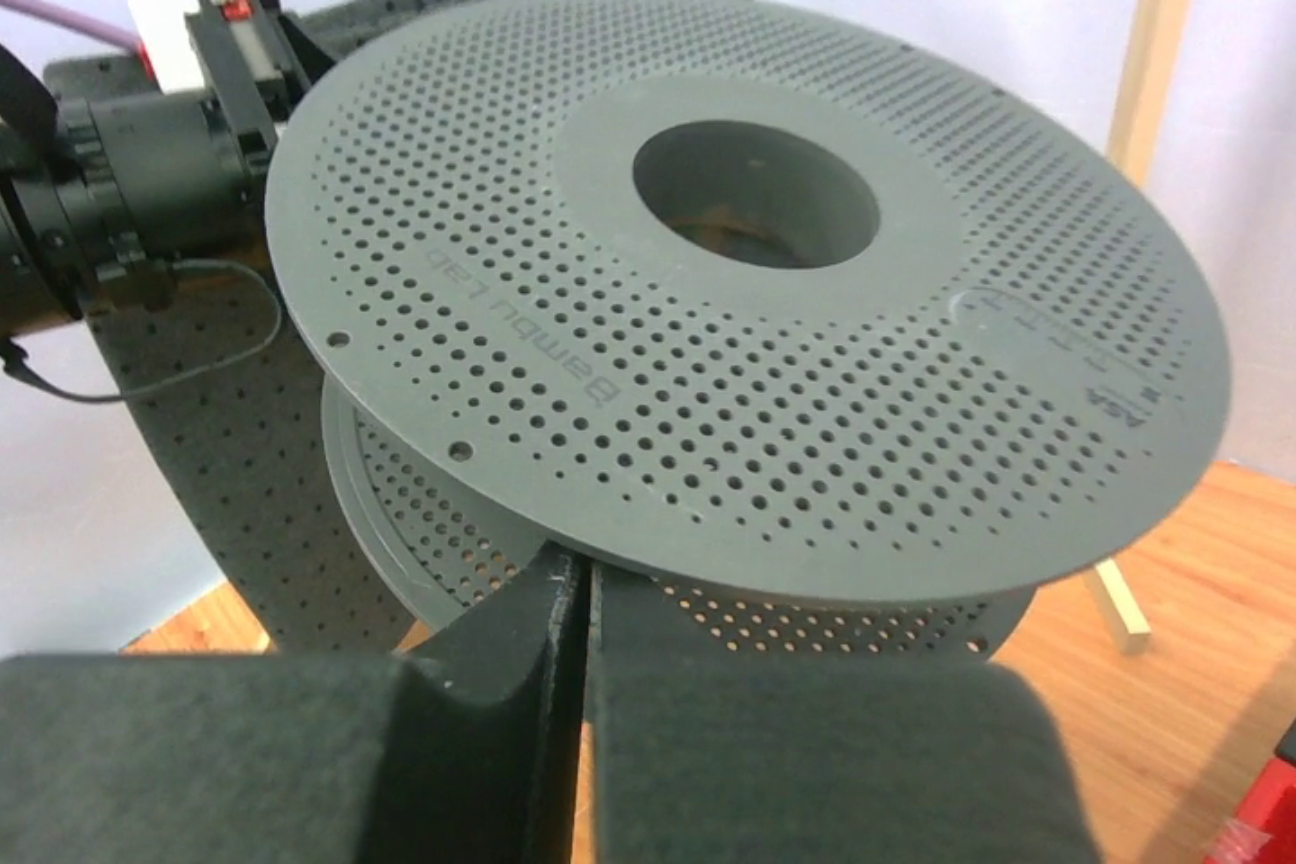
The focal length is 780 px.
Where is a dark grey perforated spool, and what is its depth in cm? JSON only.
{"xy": [888, 422], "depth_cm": 13.5}
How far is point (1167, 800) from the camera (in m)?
0.406
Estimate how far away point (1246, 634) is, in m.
0.464
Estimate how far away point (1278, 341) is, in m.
0.497
